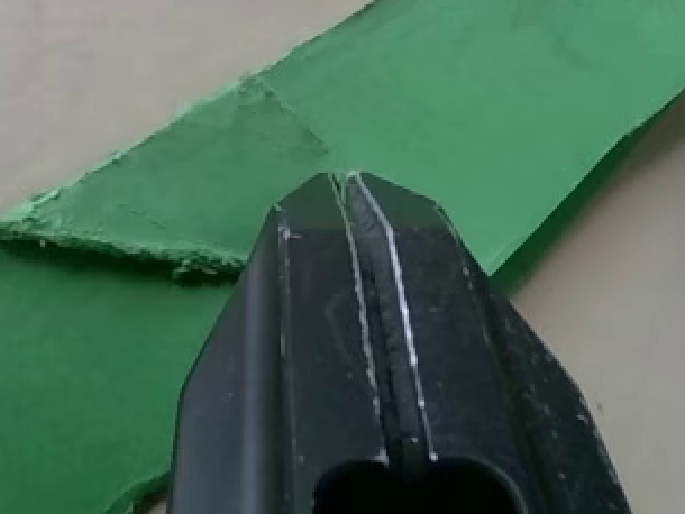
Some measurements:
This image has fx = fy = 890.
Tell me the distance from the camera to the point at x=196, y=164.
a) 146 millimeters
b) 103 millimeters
b) 103 millimeters
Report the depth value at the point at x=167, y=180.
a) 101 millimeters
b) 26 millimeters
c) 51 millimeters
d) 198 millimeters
a) 101 millimeters
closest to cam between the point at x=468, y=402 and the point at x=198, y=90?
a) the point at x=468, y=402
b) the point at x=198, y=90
a) the point at x=468, y=402
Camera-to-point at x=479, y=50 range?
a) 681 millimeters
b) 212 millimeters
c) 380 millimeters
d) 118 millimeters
d) 118 millimeters
